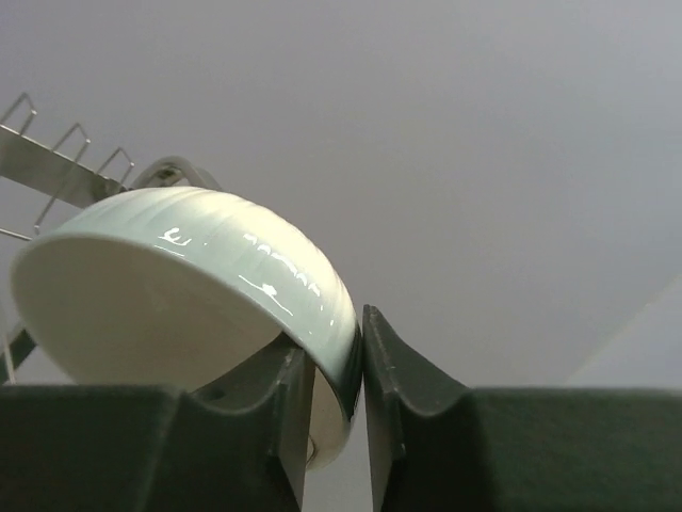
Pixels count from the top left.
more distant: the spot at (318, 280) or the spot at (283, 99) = spot at (283, 99)
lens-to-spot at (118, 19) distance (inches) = 14.1
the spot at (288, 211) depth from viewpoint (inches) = 17.2
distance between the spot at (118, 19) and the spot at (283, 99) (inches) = 6.1
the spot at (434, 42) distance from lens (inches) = 15.8
